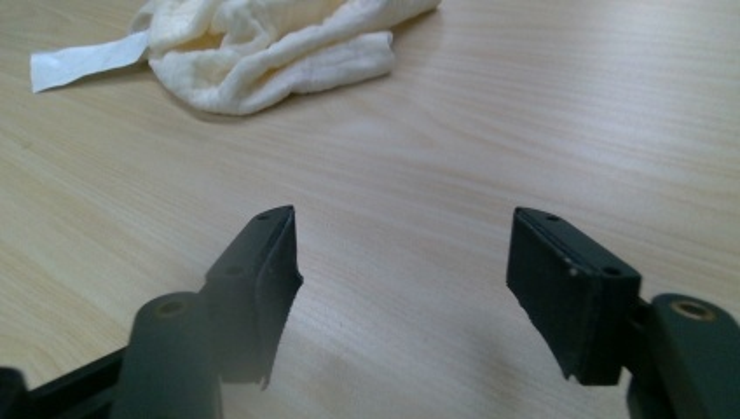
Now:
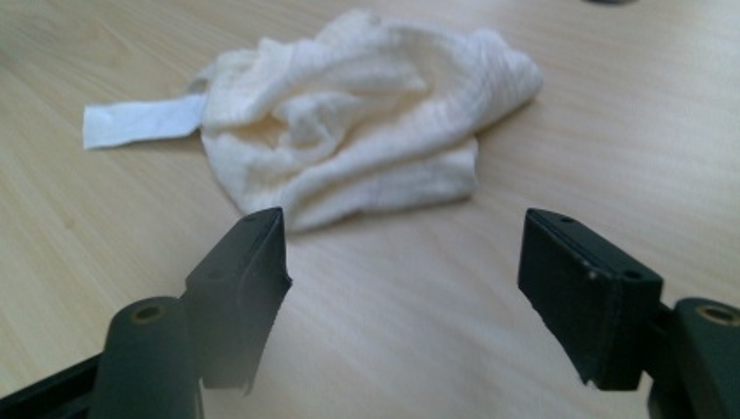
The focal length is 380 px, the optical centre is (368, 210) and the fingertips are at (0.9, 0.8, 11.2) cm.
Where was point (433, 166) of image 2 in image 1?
[355, 45]
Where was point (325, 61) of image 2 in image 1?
out of view
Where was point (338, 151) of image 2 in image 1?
[272, 43]
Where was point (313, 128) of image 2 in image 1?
[247, 21]
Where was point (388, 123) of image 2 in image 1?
[314, 24]
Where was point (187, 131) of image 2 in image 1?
[135, 59]
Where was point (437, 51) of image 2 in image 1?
out of view
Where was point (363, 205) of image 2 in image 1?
[299, 84]
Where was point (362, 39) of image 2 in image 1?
out of view
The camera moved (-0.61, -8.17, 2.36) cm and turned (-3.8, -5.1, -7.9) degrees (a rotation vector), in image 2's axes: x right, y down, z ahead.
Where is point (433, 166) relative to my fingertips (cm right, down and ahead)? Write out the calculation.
In image 1: (355, 45)
Lens distortion: small
Without the rotation = (355, 45) rotated by (3.8, 5.1, 7.9) degrees = (414, 16)
Parallax in y = 16 - 166 = -150 px
Pixels from centre = 16 - 210 = -194 px
Depth = (focal length * move down - pixels from centre * move ahead) / parallax = (380 * (-8.17) - (-194) * 2.36) / (-150) = (-3104.6 - (-457.84)) / (-150) = -2646.76 / (-150) = 17.6 cm
Right of the camera = (x - centre x) * depth / focal length = (433 - 368) * 17.6 / 380 = 3.0 cm
Down from the camera = (y - centre y) * depth / focal length = (166 - 210) * 17.6 / 380 = -2.0 cm
Offset = (right, down, depth) - fingertips = (3.0, -2.0, 17.6) - (0.9, 0.8, 11.2) = (2.1, -2.8, 6.4) cm
Between the fingers? no
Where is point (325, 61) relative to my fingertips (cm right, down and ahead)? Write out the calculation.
In image 1: out of view, so can't triangulate
Estimated depth: about 17.4 cm
Right of the camera = (x - centre x) * depth / focal length = (325 - 368) * 17.4 / 380 = -2.0 cm
Down from the camera = (y - centre y) * depth / focal length = (61 - 210) * 17.4 / 380 = -6.8 cm
Offset = (right, down, depth) - fingertips = (-2.0, -6.8, 17.4) - (0.9, 0.8, 11.2) = (-2.9, -7.6, 6.2) cm
Between the fingers? no
